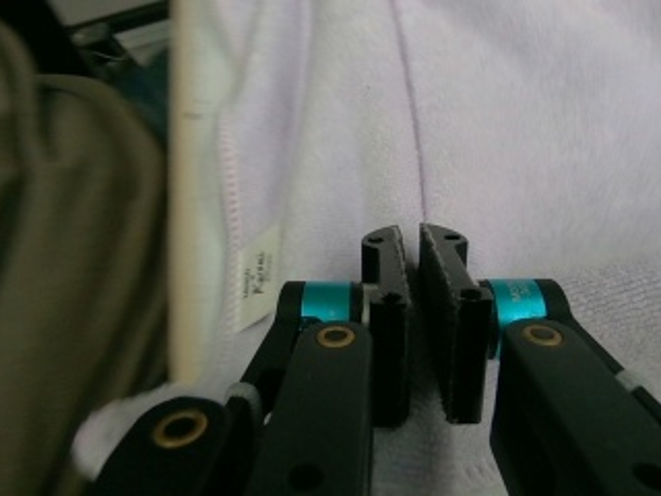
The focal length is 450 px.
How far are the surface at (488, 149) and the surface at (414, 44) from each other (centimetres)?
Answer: ~5.0 centimetres.
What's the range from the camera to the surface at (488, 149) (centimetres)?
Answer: ~15.6 centimetres.
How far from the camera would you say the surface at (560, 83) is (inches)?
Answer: ~6.2 inches.
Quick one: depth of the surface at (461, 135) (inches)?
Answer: ~6.2 inches.
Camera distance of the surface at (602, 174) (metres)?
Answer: ~0.139 metres.
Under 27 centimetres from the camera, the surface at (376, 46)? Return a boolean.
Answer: True
